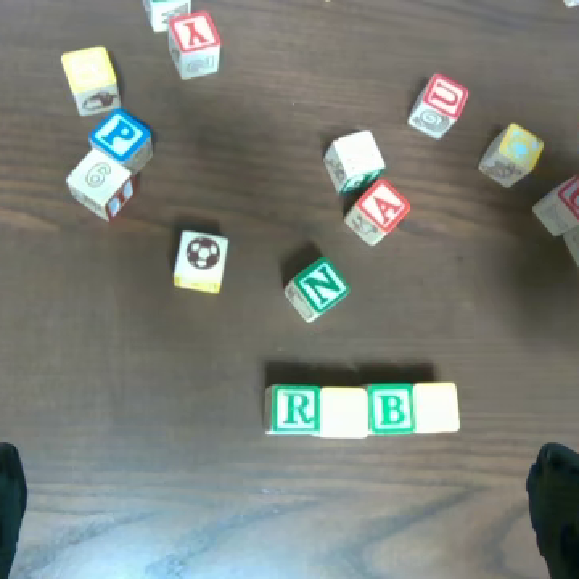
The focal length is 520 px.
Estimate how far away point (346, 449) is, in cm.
34.5
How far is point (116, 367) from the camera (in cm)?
33.4
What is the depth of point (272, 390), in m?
0.319
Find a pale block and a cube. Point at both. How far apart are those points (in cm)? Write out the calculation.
Pale block: at (344, 401), depth ~ 32.2 cm
Cube: at (198, 272), depth ~ 32.6 cm
Difference in the image plane ~ 12.0 cm
Depth difference = 32.6 - 32.2 = 0.4 cm
Total distance = sqrt(difference in the image plane**2 + depth difference**2) = sqrt(12.0**2 + 0.4**2) = 12.0 cm
